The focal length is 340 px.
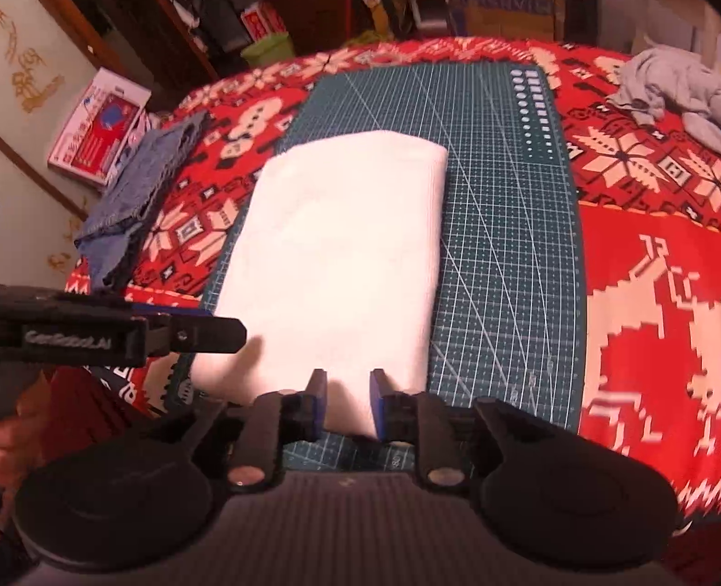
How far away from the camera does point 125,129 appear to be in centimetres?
119.1

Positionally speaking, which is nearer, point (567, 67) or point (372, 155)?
point (372, 155)

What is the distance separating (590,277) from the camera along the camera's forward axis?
195mm

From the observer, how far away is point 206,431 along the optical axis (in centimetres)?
6.7

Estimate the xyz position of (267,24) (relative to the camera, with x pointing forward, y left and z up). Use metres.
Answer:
(1.482, 0.528, 1.577)

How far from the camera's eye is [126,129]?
3.926 feet

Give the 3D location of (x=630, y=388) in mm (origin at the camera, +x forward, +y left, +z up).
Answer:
(156, -169, -59)

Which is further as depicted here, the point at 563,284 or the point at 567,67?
the point at 567,67

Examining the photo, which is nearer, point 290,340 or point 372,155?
point 290,340

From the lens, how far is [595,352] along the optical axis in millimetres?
174

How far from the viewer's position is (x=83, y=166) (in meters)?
1.06

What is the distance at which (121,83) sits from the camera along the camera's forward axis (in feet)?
3.67

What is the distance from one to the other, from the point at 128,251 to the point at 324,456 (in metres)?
0.33

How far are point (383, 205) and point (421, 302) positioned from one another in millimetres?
71

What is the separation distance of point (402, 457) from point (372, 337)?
0.251ft

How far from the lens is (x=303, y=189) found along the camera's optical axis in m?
0.24

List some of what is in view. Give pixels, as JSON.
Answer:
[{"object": "crumpled grey garment", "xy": [672, 91]}]

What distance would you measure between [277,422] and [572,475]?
66 millimetres
